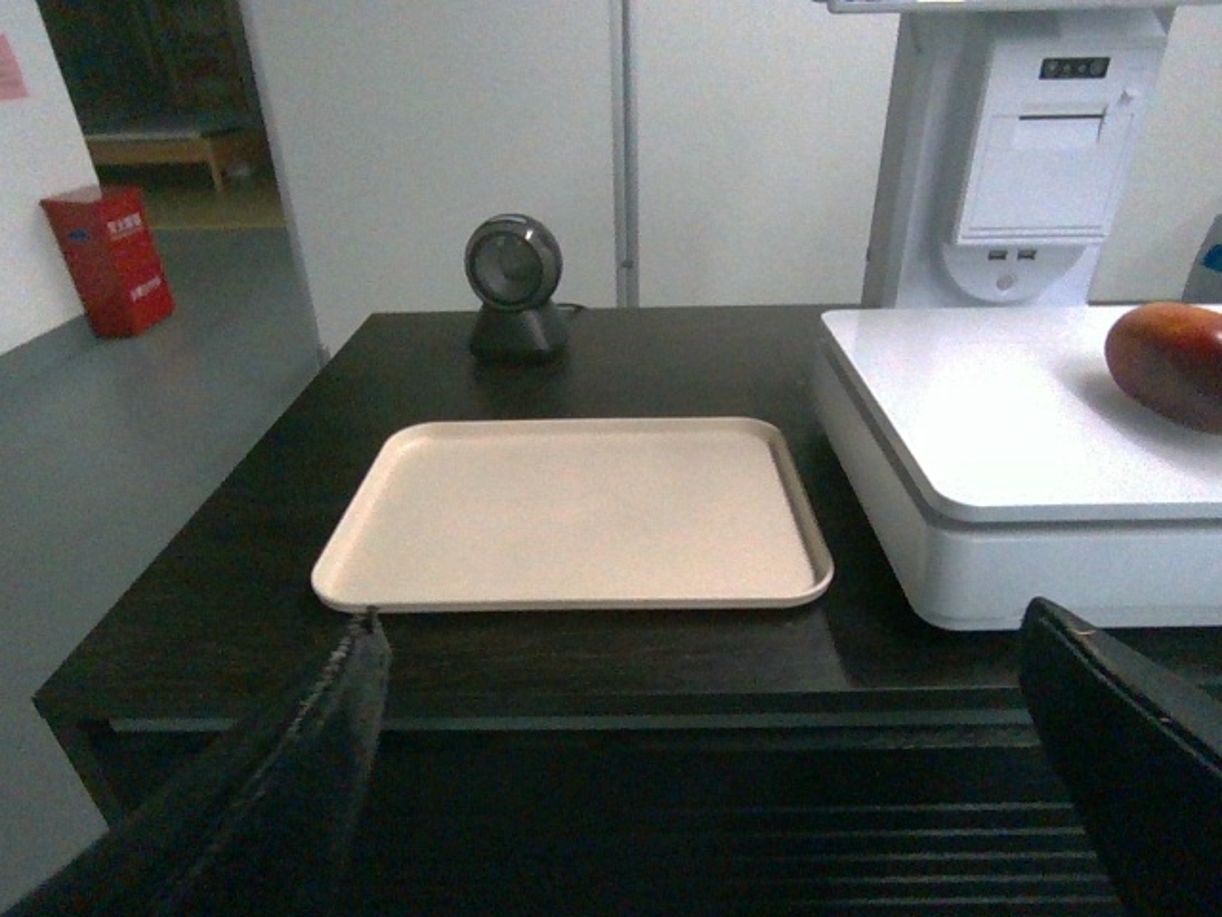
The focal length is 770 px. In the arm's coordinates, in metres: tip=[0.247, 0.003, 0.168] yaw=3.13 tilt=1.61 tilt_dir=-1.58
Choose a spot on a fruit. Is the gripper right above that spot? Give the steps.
Fruit: at (1165, 344)
Where the gripper would land: below the picture
Offset right in the picture ~ 0.278 m
Offset up in the picture ~ 0.313 m
Picture right, in the arm's axes = (cos(yaw), sin(yaw)) = (cos(3.13), sin(3.13)) = (-1.000, 0.012)
Picture up, in the arm's axes = (-sin(yaw), cos(yaw)) = (-0.012, -1.000)
Move = offset right * picture right + offset up * picture up = 0.278 * (-1.000, 0.012) + 0.313 * (-0.012, -1.000) = (-0.282, -0.310) m
Goal = tip + move = (0.247, 0.003) + (-0.282, -0.310) = (-0.035, -0.307) m
Distance to move = sqrt((-0.282)**2 + (-0.310)**2) = 0.419 m
Lined up (within 0.02 m)? 0.419 >= 0.02, so no
